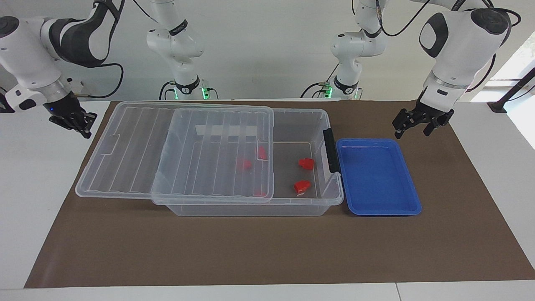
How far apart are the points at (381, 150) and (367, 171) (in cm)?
13.2
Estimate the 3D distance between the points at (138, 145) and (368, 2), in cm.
98.0
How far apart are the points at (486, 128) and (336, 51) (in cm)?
78.2
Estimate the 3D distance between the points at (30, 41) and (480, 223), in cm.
140.5
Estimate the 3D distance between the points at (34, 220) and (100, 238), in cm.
24.9
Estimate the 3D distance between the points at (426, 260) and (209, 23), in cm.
159.7
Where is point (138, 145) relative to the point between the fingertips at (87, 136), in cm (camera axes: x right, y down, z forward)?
14.1, 3.0, 3.7
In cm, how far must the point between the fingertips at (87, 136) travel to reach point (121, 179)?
18.4
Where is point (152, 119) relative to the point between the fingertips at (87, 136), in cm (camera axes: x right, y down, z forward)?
15.4, -6.4, 10.9
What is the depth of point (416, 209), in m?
0.913
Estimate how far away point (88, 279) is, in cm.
78.1
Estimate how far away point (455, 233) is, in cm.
88.8
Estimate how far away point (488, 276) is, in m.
0.812
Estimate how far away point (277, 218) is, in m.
0.909
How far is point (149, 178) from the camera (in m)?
0.798
